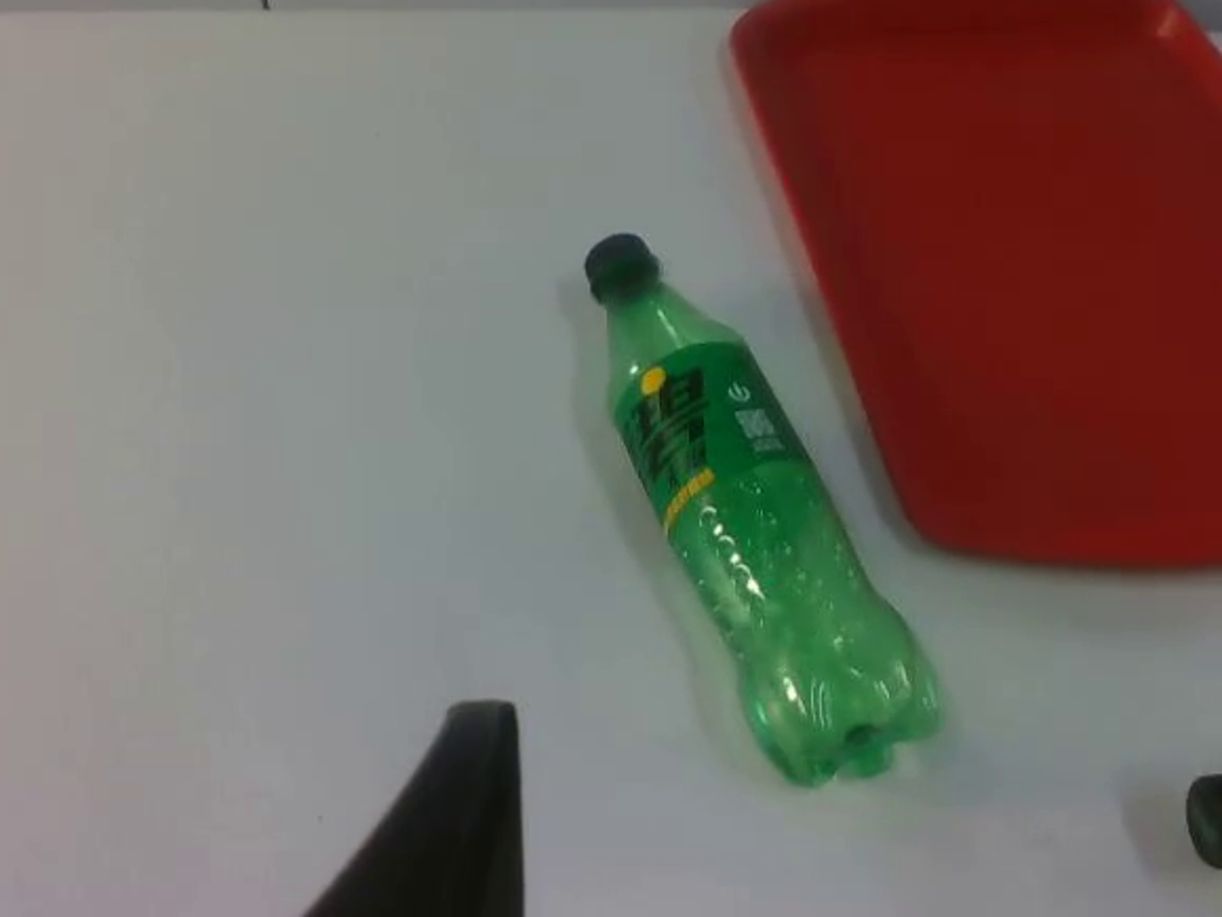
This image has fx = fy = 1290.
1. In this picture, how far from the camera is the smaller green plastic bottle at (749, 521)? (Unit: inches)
18 in
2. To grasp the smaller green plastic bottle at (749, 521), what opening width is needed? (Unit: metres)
0.06 m
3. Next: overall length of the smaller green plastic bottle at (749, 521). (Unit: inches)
9 in
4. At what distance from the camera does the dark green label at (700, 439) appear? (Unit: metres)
0.46 m
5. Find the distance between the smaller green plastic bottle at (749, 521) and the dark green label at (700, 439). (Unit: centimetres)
4 cm
